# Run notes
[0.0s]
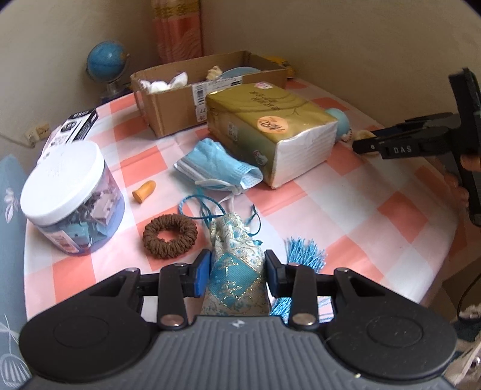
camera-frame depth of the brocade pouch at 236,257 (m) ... 0.129
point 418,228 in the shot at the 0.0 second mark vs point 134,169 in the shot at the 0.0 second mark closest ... point 418,228 in the shot at the 0.0 second mark
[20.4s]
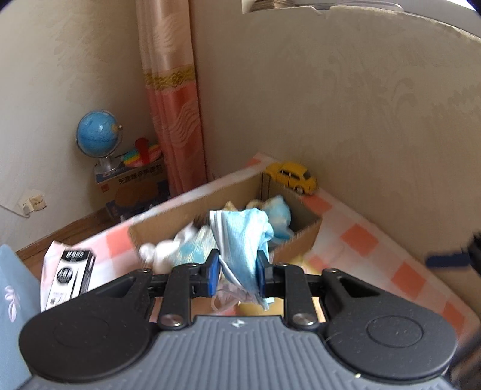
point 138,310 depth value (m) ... 0.066
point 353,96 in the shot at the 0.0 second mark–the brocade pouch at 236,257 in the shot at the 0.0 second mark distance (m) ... 0.401
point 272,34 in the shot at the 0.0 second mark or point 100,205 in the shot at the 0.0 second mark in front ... point 100,205 in the shot at the 0.0 second mark
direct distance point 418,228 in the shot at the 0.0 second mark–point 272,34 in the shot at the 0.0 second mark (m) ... 0.530
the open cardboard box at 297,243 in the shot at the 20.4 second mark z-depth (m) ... 0.266
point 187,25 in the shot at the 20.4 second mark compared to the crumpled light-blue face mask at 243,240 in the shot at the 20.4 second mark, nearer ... crumpled light-blue face mask at 243,240 in the shot at the 20.4 second mark
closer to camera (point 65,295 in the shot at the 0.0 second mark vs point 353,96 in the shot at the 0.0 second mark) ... point 65,295 in the shot at the 0.0 second mark
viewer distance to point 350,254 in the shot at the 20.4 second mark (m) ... 0.305
